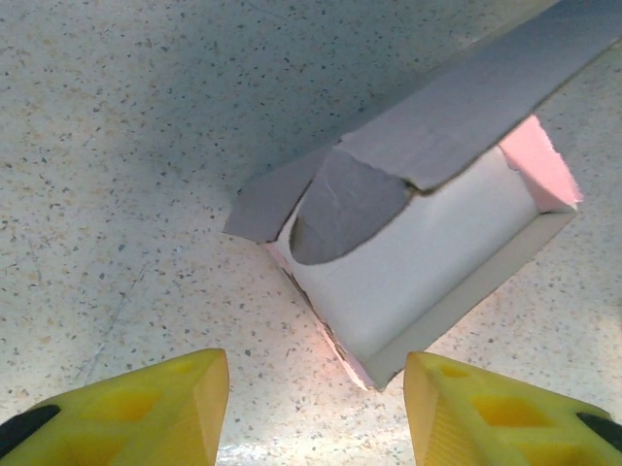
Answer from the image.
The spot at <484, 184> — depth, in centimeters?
28.7 centimeters

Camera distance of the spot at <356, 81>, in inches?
10.4 inches

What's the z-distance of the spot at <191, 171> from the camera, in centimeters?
23.1 centimeters

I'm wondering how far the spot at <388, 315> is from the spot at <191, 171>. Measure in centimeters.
15.8 centimeters

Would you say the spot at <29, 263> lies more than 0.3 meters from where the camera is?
No

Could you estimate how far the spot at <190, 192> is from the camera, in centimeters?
23.0 centimeters

